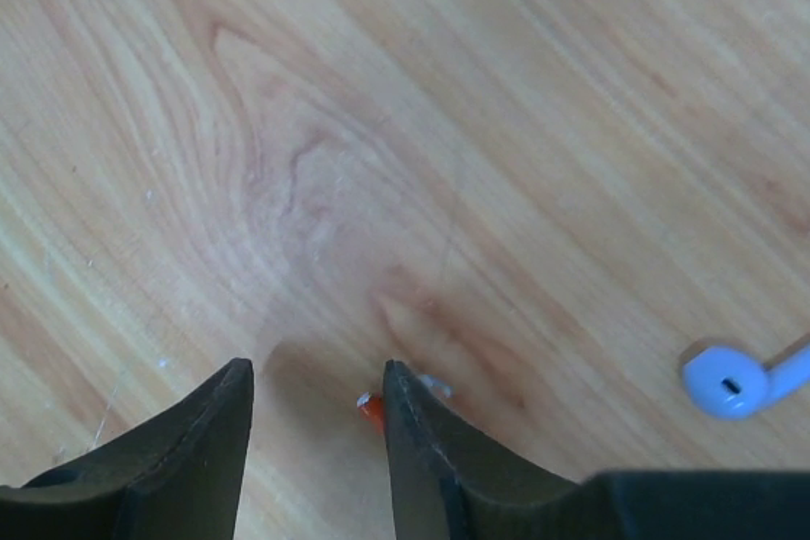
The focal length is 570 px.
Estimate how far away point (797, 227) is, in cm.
12.6
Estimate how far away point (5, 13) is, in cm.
16.4
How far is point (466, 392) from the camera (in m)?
0.148
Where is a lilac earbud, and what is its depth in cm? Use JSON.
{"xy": [730, 385], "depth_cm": 12.7}
